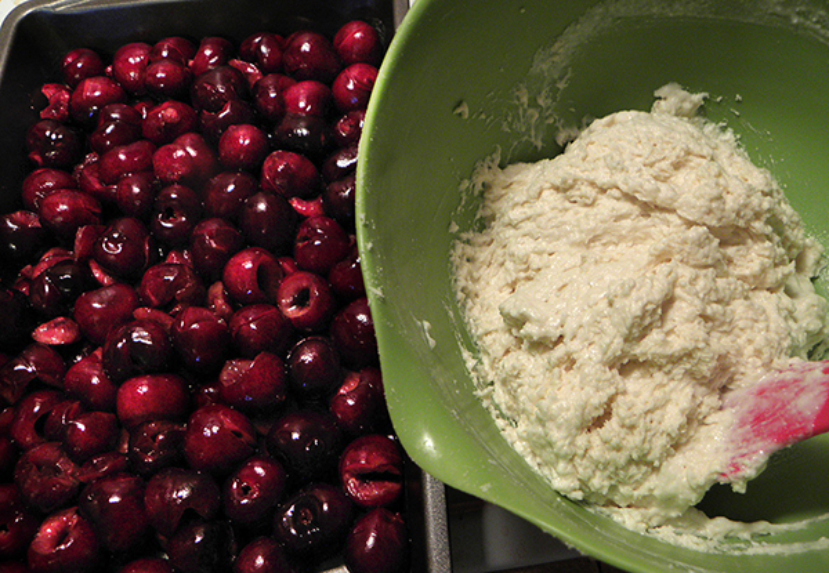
(1) depth check: the dark red cherry seen at column 116, row 511 vs the spot at column 53, row 239, which is farther
Answer in a sentence.
Solution: The spot at column 53, row 239 sits farther back.
(2) depth check: the spot at column 73, row 274 vs the spot at column 668, row 211, which is farther
Answer in a sentence.
Solution: The spot at column 73, row 274 sits farther back.
(3) Q: distance between the dark red cherry seen at column 116, row 511 and the spot at column 53, row 239? Tell me briefly.
Solution: Approximately 11.8 cm.
(4) At what distance from the camera does the spot at column 639, row 62 appear? Tell me briefly.
Solution: Around 27.6 cm.
